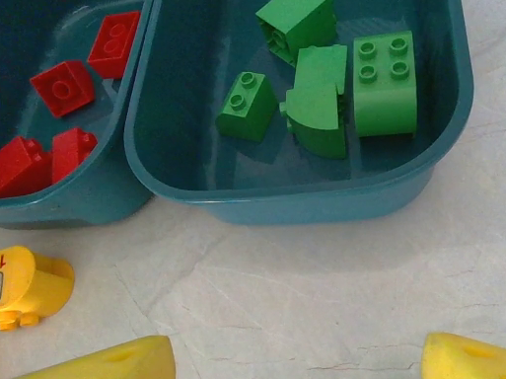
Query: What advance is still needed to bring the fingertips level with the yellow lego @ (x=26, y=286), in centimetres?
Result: 10.6 cm more.
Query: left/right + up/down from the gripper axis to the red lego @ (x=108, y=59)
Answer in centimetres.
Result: To center the red lego @ (x=108, y=59) on the tool axis, the gripper moves 13.7 cm left and 4.6 cm up.
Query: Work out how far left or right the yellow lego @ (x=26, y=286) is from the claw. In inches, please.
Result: Probably 5.9 in left.
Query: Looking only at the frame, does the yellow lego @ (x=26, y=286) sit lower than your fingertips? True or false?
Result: False.
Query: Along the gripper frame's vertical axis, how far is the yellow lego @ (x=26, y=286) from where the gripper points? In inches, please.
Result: It's 2.5 in down.
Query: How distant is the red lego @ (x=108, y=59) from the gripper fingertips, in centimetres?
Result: roughly 27.5 cm
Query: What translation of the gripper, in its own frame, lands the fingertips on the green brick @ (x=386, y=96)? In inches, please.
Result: Go 1.8 in right, 1.5 in up and 5.2 in forward.
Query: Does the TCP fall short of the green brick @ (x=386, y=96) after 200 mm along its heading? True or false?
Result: false
